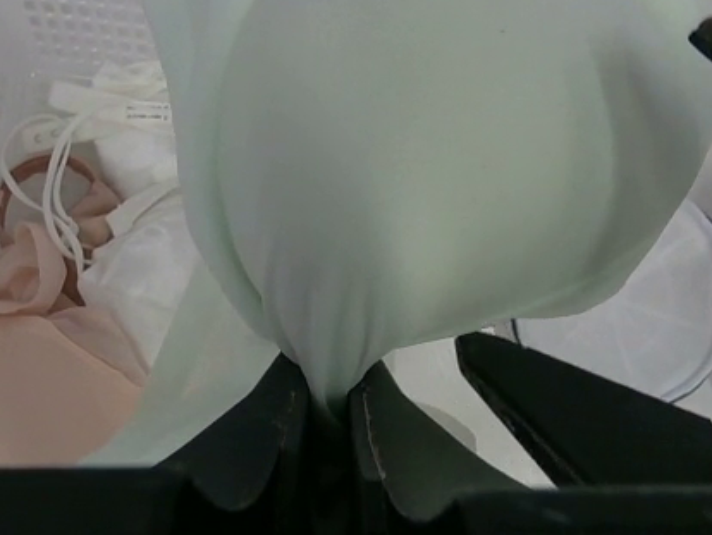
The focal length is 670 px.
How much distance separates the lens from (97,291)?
1.104 feet

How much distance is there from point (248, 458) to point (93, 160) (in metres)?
0.382

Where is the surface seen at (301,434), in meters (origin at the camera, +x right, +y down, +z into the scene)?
(-0.008, 0.023, 0.092)

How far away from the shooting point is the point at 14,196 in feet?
1.320

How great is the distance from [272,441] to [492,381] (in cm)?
7.8

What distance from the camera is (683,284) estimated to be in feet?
1.610

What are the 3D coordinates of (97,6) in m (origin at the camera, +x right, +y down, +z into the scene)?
(-0.151, -0.152, 0.382)

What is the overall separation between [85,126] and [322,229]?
35.6 cm

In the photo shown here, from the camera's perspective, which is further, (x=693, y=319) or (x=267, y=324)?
(x=693, y=319)

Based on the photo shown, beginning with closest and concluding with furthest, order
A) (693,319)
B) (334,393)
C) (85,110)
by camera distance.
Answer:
(334,393), (85,110), (693,319)

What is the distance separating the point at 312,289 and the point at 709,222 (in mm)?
462

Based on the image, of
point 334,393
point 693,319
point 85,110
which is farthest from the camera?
point 693,319

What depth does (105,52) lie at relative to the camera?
41.5 centimetres

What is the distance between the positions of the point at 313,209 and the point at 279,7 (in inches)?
1.52

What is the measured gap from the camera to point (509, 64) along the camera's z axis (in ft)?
0.427

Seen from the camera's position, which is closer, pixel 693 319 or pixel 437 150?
pixel 437 150

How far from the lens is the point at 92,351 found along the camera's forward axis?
0.335 metres

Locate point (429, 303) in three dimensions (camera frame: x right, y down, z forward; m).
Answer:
(0.013, 0.006, 0.121)

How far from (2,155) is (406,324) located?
0.379m

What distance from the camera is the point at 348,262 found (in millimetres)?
113

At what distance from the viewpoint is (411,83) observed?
0.122 meters

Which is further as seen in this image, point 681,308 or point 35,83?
point 681,308

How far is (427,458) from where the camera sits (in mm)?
81
